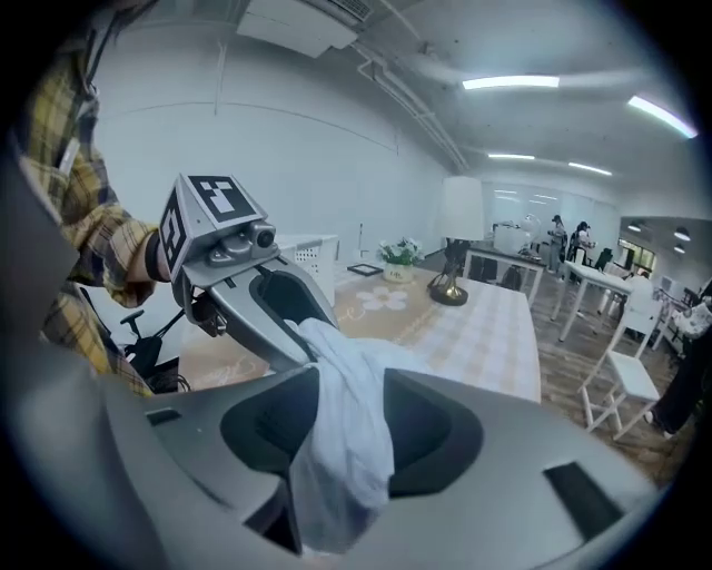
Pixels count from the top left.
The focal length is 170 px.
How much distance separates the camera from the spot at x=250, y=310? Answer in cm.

About 11.0cm from the camera.

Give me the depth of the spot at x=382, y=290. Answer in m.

Estimated at 0.616m.

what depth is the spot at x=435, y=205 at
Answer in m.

Maybe 3.752m.

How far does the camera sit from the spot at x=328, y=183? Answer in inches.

About 65.3in from the camera.

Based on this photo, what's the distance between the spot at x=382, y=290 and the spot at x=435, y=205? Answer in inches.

Somewhere around 163.9in.

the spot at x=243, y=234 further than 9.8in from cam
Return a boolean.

false

